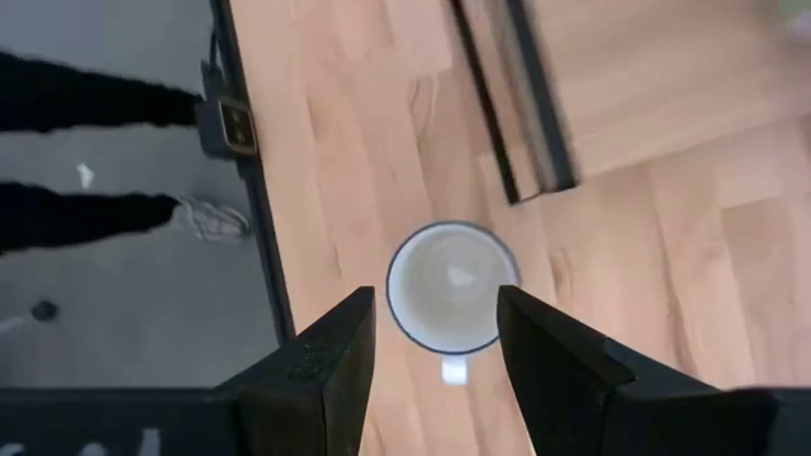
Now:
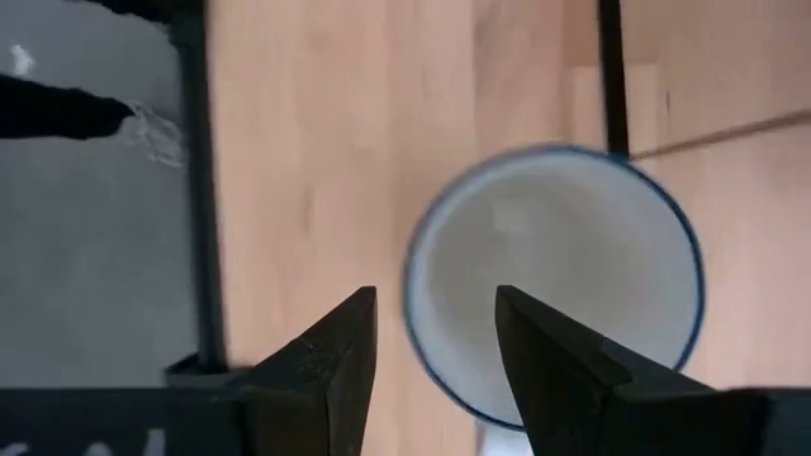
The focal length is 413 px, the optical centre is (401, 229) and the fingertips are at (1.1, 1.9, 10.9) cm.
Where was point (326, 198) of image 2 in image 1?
[346, 253]
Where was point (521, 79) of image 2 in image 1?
[449, 166]
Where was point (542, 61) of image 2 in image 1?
[459, 153]
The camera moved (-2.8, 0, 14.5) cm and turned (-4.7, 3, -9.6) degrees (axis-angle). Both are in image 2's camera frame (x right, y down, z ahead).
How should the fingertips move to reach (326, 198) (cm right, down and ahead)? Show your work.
In image 1: (346, 253)
Lens distortion: small, but the parallax is too slight for a reliable depth
Depth ≈ 23.1 cm
Right of the camera = (x − centre x) × depth ÷ focal length = (326 − 401) × 23.1 ÷ 413 = -4.2 cm
Down from the camera = (y − centre y) × depth ÷ focal length = (198 − 229) × 23.1 ÷ 413 = -1.7 cm
Offset = (right, down, depth) − fingertips = (-4.2, -1.7, 23.1) − (1.1, 1.9, 10.9) = (-5.3, -3.6, 12.2) cm
Would the fingertips close on that exact spot? no
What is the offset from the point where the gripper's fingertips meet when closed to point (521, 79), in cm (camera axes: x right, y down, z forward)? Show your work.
In image 1: (449, 166)
Lens distortion: small
With the camera's turn undone = (449, 166) rotated by (4.7, -3, 9.6) degrees = (441, 139)
Parallax in x = 441 − 521 = -80 px
Pixels from centre = 441 − 401 = 40 px
Depth = (focal length × move right − pixels from centre × move ahead) ÷ parallax = (413 × (-2.8) − 40 × 14.5) ÷ (-80) = (-1156.4 − 580) ÷ (-80) = -1736.4 ÷ (-80) = 21.7 cm
Right of the camera = (x − centre x) × depth ÷ focal length = (521 − 401) × 21.7 ÷ 413 = 6.3 cm
Down from the camera = (y − centre y) × depth ÷ focal length = (79 − 229) × 21.7 ÷ 413 = -7.9 cm
Offset = (right, down, depth) − fingertips = (6.3, -7.9, 21.7) − (1.1, 1.9, 10.9) = (5.2, -9.8, 10.8) cm
Would the fingertips close on that exact spot? no
